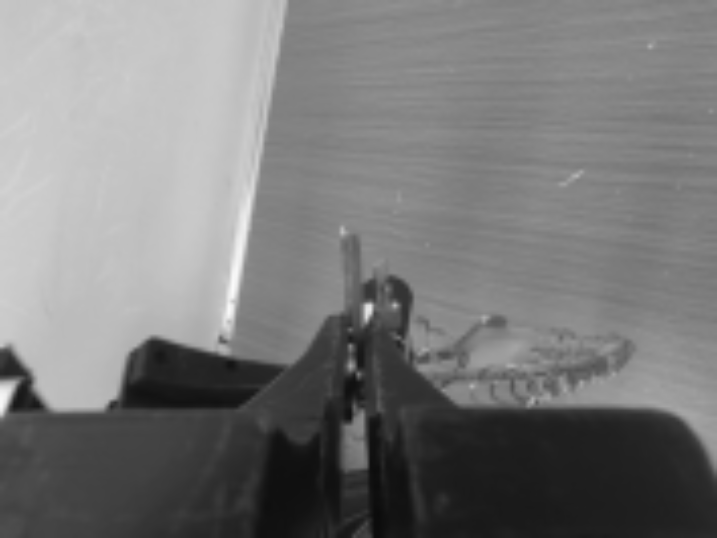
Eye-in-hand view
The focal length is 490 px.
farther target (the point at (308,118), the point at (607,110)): the point at (308,118)
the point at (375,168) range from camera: 571 mm
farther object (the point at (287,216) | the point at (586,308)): the point at (287,216)
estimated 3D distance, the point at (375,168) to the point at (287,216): 152 mm
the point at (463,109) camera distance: 507 mm
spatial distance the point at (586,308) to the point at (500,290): 82 mm
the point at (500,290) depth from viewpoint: 476 mm
